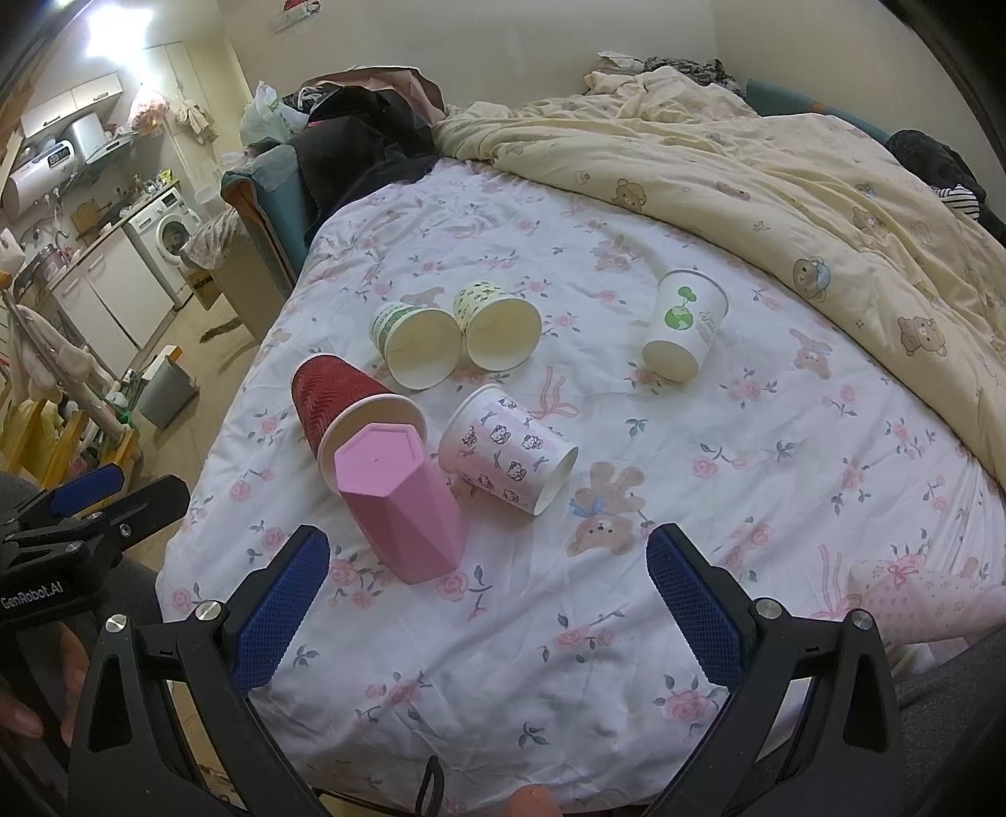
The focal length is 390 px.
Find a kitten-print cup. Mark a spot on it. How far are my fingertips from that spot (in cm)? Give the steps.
Where the fingertips would meet: pixel (490, 525), depth ≈ 12.9 cm
Kitten-print cup: pixel (507, 466), depth ≈ 23.1 cm
Forward = object depth - fingertip depth = 23.1 - 12.9 = 10.2 cm
Right of the fingertips ≈ 1.1 cm
Down from the fingertips ≈ -0.8 cm
Total distance = sqrt(forward^2 + right^2 + down^2) = sqrt(10.2^2 + 1.1^2 + (-0.8)^2) = 10.3 cm
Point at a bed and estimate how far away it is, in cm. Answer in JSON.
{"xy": [786, 478], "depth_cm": 22.0}
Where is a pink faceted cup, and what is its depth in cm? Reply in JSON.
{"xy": [403, 503], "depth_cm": 18.7}
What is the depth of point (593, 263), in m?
0.436
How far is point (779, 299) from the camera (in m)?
0.322
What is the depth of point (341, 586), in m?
0.235
